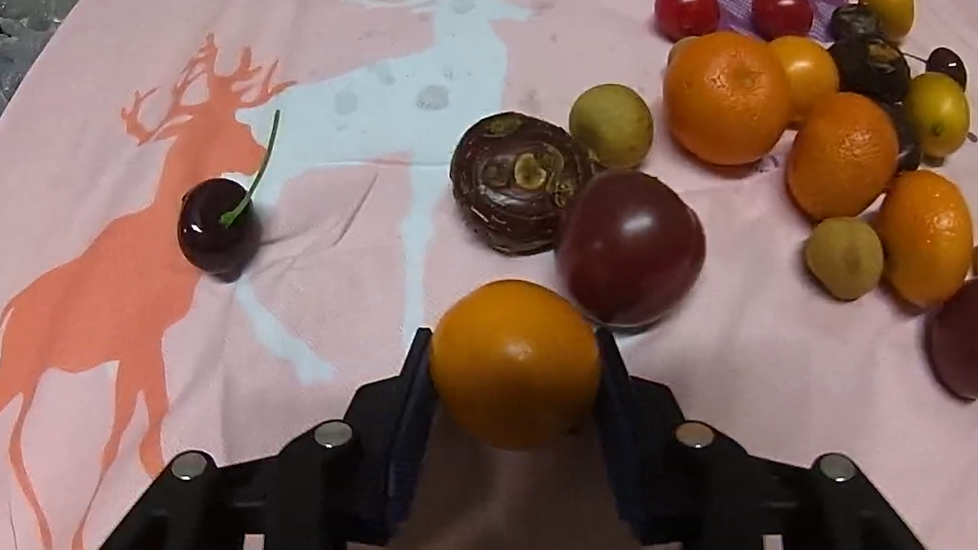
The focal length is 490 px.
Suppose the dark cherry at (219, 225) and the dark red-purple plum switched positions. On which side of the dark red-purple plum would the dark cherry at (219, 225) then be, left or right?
right
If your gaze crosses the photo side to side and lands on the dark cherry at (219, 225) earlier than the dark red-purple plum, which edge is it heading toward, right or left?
right
